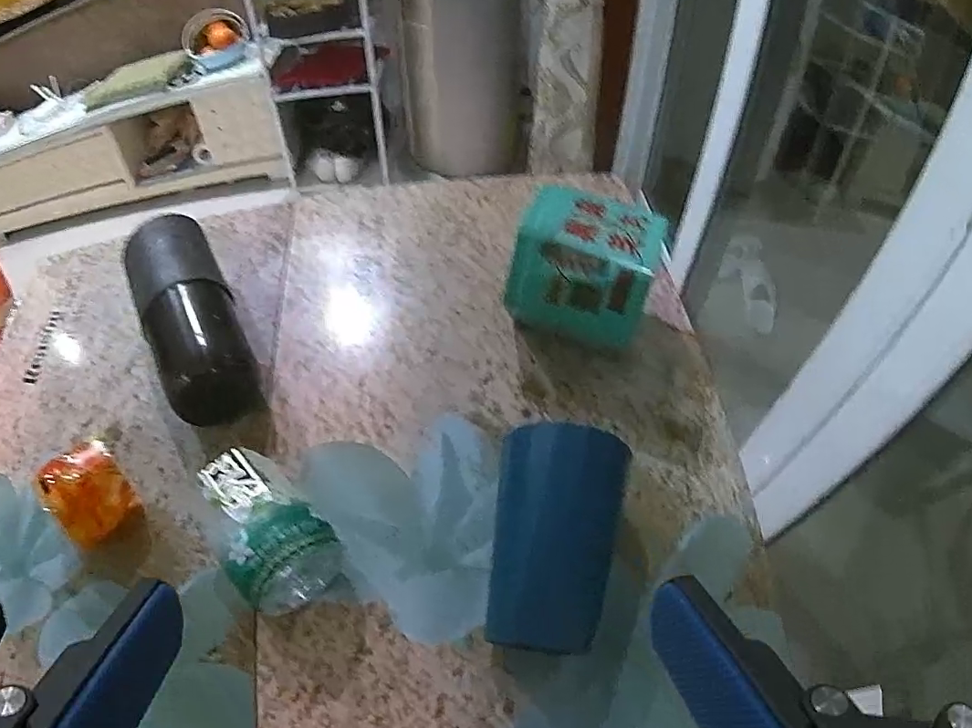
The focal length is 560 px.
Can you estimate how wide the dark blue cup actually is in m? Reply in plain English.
From the image, the width of the dark blue cup is estimated at 0.06 m.
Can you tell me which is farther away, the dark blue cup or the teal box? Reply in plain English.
Depth comparison of the dark blue cup and the teal box: the farther is the teal box.
